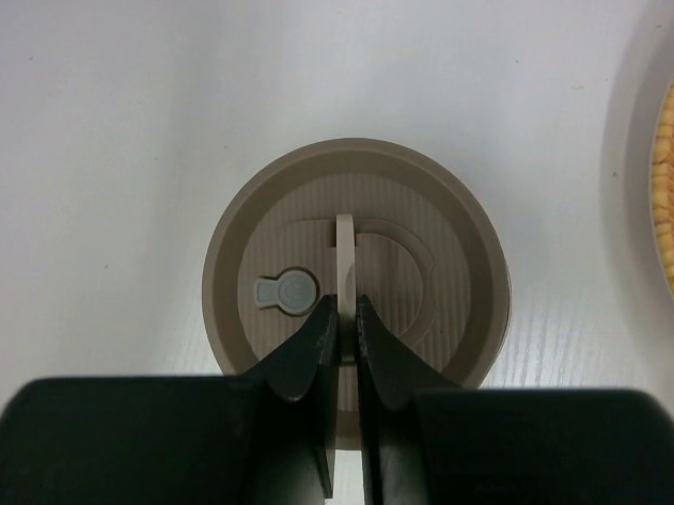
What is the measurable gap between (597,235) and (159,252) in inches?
9.83

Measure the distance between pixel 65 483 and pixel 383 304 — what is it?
4.92 inches

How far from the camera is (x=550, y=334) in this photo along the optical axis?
0.22 m

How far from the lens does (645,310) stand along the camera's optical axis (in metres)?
0.22

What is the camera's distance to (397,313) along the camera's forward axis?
14.9 centimetres

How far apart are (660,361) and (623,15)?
189 mm

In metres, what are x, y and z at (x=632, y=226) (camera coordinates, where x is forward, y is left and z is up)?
(0.220, -0.160, 0.014)

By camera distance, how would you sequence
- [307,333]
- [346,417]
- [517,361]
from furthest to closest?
1. [517,361]
2. [346,417]
3. [307,333]

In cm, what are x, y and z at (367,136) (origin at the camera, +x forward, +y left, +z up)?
(24.0, -1.8, 6.7)

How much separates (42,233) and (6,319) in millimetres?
58

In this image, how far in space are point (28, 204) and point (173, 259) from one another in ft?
0.34

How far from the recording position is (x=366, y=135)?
0.24 meters

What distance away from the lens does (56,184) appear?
0.26 metres

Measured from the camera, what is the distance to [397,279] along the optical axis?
149 mm

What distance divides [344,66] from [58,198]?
0.19m

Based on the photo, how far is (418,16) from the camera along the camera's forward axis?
23.9 cm

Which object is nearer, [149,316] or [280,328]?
[280,328]

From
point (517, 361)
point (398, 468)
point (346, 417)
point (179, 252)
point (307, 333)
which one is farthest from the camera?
point (179, 252)

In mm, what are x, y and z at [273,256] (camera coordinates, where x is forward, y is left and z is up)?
(153, 23, -2)

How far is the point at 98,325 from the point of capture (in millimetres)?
254

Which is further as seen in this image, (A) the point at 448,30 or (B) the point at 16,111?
(B) the point at 16,111

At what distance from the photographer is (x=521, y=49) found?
0.23 metres

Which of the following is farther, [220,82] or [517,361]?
[220,82]
